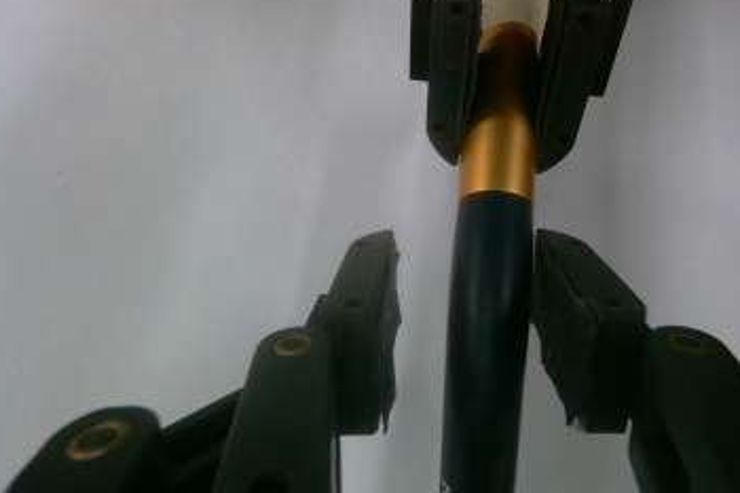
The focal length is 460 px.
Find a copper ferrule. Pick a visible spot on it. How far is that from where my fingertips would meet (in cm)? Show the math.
Where the fingertips would meet: at (460, 269), depth ≈ 11.4 cm
Copper ferrule: at (500, 149), depth ≈ 9.9 cm
Ahead = object depth − fingertip depth = 9.9 − 11.4 = -1.5 cm
Right of the fingertips ≈ 0.7 cm
Down from the fingertips ≈ -2.7 cm
Distance = √(ahead² + right² + down²) = √((-1.5)² + 0.7² + (-2.7)²) = 3.2 cm
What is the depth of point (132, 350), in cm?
14.6
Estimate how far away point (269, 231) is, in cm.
16.2
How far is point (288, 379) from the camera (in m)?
0.061
